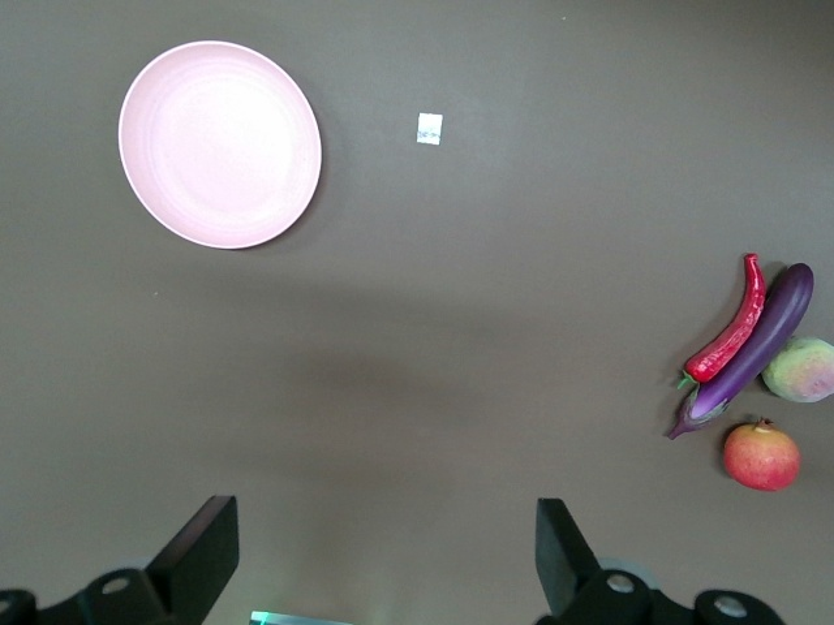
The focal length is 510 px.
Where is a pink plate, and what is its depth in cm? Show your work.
Position in the image: (219, 145)
Opposite edges: (131, 86), (308, 204)
Size in the image = √((308 − 131)² + (204 − 86)²) = 213 px
Physical size ≈ 20.2 cm
Depth = focal length × physical size ÷ size in the image = 510 × 20.2 ÷ 213 = 48.4 cm
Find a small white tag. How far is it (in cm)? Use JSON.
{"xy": [430, 128], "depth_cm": 53.2}
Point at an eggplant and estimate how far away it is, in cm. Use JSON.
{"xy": [755, 350], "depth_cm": 56.9}
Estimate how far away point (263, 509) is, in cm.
63.3
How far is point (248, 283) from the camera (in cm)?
56.2
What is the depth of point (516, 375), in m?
0.604
